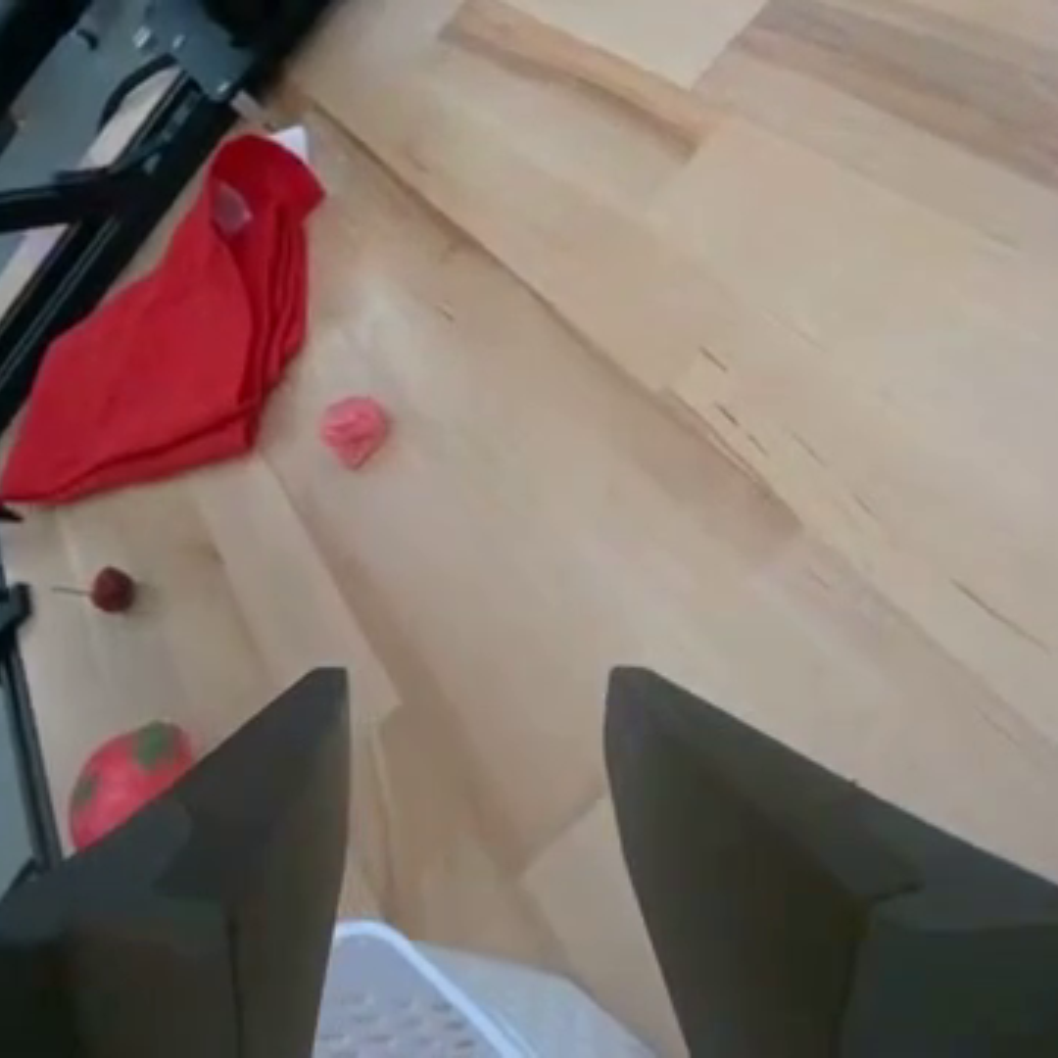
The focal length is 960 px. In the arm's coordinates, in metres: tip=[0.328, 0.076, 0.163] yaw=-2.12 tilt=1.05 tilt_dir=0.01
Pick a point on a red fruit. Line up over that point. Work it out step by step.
Red fruit: pixel (136, 765)
Where the gripper would land: (951, 865)
Gap right in the image ≈ -0.265 m
Gap up in the image ≈ 0.055 m
Image right, in the arm's axes = (cos(yaw), sin(yaw)) = (cos(-2.12), sin(-2.12)) = (-0.522, -0.853)
Image up, in the arm's axes = (-sin(yaw), cos(yaw)) = (0.853, -0.522)
Move = gap right × image right + gap up × image up = -0.265 × (-0.522, -0.853) + 0.055 × (0.853, -0.522) = (0.185, 0.197) m
Target = tip + move = (0.328, 0.076) + (0.185, 0.197) = (0.513, 0.273) m
Length of the move = √(0.185² + 0.197²) = 0.270 m
Lined up before moving (within 0.02 m)? 0.270 ≥ 0.02, so no
